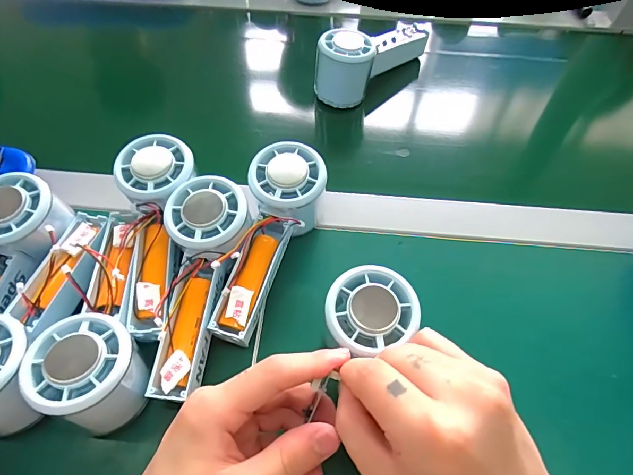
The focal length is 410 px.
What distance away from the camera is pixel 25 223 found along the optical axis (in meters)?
0.28

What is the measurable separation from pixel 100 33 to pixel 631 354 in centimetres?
114.9

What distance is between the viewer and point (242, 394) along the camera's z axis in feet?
0.68

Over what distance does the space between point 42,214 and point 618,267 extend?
0.44 metres

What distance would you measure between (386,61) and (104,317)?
15.10 inches

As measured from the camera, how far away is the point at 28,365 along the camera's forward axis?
0.23 metres

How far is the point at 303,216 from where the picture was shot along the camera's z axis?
0.32 m

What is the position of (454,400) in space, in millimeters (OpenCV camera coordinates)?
(57, 67, 167)

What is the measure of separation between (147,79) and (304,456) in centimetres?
110.9

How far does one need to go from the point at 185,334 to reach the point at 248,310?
1.72 inches

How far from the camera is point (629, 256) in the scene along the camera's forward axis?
0.33m

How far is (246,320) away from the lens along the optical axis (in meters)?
0.28

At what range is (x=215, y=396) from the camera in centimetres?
20.7

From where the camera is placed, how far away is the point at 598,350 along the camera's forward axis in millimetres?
319

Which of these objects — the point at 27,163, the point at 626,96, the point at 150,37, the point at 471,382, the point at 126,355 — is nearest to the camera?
the point at 471,382

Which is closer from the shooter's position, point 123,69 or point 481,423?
point 481,423

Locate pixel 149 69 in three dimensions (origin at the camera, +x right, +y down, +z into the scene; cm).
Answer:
(-43.6, -43.9, 106.3)

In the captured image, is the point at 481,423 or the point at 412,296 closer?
the point at 481,423

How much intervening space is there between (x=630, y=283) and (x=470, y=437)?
257mm

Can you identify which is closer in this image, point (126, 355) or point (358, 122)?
point (126, 355)

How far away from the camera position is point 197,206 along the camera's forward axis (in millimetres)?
285

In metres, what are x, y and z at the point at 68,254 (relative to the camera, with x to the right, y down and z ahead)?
(-0.180, 0.013, 0.296)

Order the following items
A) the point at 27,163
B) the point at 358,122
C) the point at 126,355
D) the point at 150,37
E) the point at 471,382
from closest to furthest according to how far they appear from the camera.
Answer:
the point at 471,382, the point at 126,355, the point at 27,163, the point at 358,122, the point at 150,37
